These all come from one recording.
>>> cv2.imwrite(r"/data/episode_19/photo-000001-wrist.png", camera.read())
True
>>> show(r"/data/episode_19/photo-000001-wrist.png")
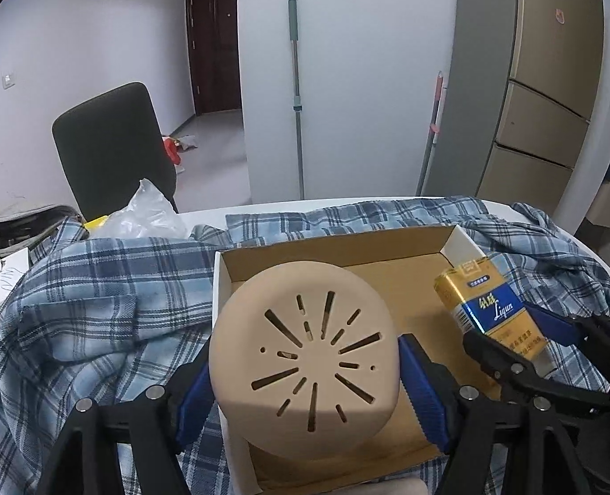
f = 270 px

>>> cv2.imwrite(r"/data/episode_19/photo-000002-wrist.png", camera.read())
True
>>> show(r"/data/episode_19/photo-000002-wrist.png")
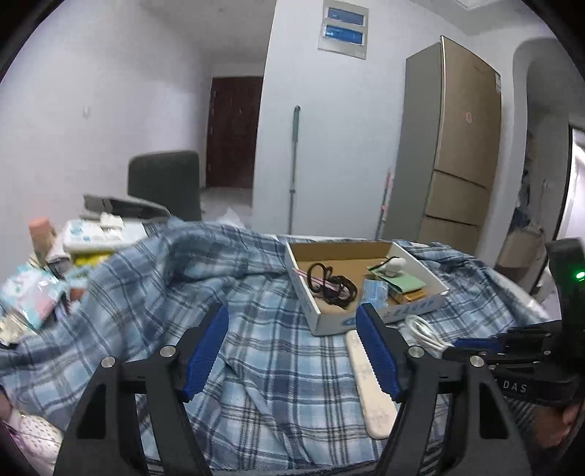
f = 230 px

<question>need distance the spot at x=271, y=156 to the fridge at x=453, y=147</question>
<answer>109cm</answer>
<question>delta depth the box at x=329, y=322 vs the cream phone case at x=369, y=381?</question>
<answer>6cm</answer>
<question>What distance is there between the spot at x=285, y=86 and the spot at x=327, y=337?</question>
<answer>143cm</answer>
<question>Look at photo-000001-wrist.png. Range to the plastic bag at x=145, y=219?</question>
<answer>26cm</answer>
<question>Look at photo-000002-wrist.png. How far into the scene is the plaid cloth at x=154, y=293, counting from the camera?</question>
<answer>22cm</answer>
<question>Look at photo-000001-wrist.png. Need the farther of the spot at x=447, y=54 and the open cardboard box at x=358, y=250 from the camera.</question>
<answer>The spot at x=447, y=54</answer>
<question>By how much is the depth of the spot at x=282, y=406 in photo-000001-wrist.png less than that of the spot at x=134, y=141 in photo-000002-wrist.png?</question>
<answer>148cm</answer>
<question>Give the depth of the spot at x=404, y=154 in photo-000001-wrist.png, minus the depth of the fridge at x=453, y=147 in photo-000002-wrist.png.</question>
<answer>40cm</answer>
